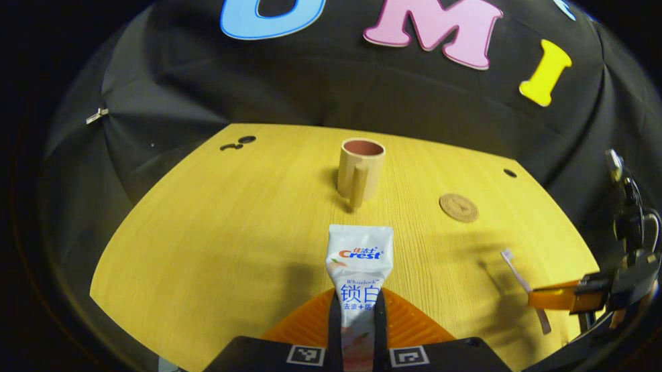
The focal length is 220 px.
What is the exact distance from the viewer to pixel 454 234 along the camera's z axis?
1.068ft

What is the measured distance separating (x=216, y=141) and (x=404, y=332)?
68.0cm

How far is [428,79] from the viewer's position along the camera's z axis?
1.533 ft

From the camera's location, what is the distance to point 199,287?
0.746ft

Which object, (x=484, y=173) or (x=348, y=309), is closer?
(x=348, y=309)

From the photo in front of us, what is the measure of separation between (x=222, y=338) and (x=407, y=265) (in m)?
0.28

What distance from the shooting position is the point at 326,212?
1.197ft

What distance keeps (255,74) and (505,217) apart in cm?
78.0

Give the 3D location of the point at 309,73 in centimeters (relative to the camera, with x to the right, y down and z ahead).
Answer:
(-6.9, -35.0, 51.3)

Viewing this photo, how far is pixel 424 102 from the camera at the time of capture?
529mm

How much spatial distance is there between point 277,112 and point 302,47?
254mm

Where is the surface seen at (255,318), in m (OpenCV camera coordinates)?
(-0.101, 0.180, 0.204)

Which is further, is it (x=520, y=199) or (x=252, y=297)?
(x=520, y=199)

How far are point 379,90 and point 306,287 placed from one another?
1.811 ft

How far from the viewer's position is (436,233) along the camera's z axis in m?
0.33

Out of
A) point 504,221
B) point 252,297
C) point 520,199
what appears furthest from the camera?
point 520,199

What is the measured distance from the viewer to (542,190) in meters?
0.46

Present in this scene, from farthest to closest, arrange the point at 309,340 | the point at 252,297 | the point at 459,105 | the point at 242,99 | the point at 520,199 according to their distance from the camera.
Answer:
the point at 242,99, the point at 459,105, the point at 520,199, the point at 252,297, the point at 309,340

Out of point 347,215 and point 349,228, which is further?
point 347,215

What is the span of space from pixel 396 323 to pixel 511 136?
0.79 meters

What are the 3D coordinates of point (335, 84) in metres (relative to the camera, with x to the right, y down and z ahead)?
(0.004, -0.319, 0.532)

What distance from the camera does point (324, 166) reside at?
19.02 inches

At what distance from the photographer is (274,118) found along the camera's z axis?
0.65 metres
